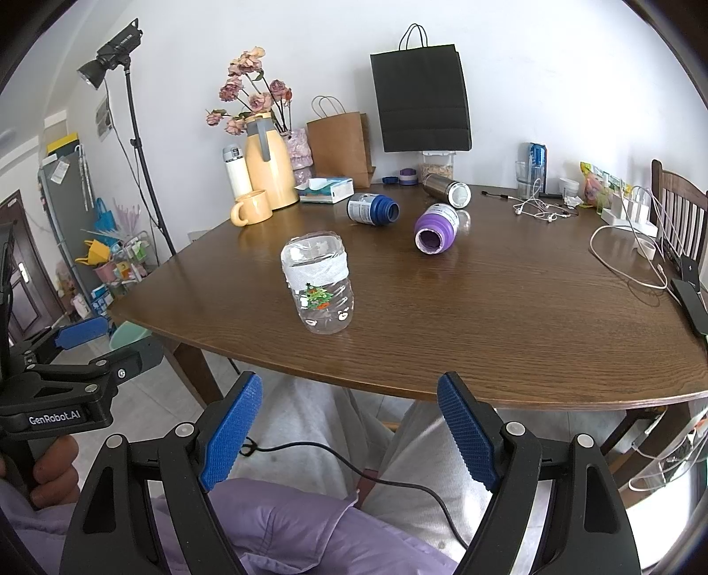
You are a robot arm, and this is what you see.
(1) Viewing this photo the right way up, on which side of the blue bottle located at (365,208) does the yellow mug located at (254,206) appear: left or right?
Solution: Left.
(2) If the blue bottle located at (365,208) is struck on the side facing away from the yellow mug located at (254,206), which way does it get knocked from the camera's view, right or left?
Solution: Left.
